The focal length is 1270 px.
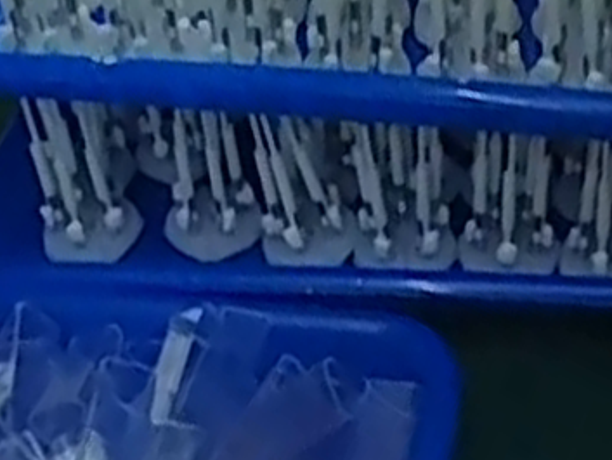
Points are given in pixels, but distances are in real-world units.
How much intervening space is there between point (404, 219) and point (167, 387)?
0.121 m

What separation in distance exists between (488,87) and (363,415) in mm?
113

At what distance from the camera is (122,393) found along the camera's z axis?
1.387 ft

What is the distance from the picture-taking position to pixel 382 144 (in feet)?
1.596

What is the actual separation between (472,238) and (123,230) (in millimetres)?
139

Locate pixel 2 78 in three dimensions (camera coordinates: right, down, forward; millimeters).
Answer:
(-108, -54, 455)

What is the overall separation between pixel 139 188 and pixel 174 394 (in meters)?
0.143

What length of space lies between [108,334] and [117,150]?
119 millimetres

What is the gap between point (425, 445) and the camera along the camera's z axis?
1.339 feet

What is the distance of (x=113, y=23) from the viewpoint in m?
0.460

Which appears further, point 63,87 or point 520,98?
point 63,87

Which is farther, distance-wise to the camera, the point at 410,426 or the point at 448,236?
the point at 448,236

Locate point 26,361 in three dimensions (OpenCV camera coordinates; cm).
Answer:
(-9.5, 4.5, 44.5)

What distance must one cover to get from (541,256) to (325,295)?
0.087 meters

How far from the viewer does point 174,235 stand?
507 millimetres

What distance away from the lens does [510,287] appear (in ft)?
1.467

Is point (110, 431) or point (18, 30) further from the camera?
point (18, 30)

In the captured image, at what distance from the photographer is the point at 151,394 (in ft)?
1.377

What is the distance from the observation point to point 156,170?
539 millimetres

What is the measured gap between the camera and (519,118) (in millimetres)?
413

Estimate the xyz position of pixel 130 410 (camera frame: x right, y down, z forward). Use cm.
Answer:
(-5.7, 5.8, 42.2)
